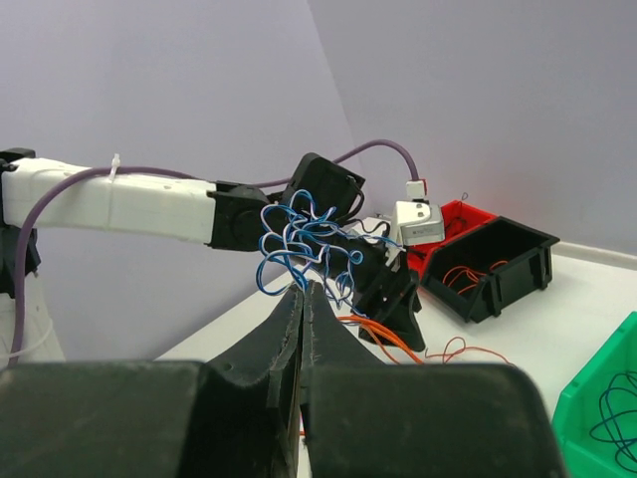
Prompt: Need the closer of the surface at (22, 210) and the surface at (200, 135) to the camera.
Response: surface at (22, 210)

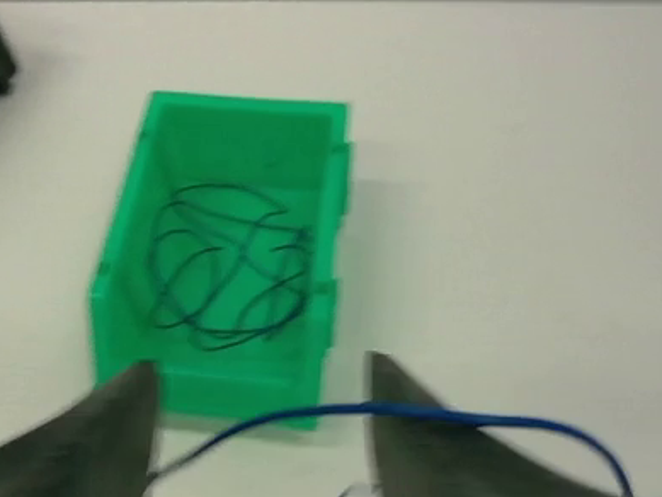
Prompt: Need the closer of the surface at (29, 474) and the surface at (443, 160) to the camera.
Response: surface at (29, 474)

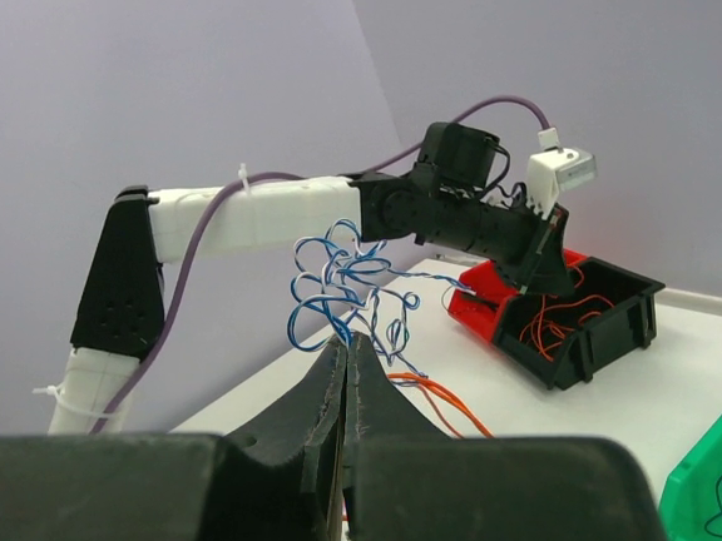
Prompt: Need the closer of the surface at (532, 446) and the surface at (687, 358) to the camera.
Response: surface at (532, 446)

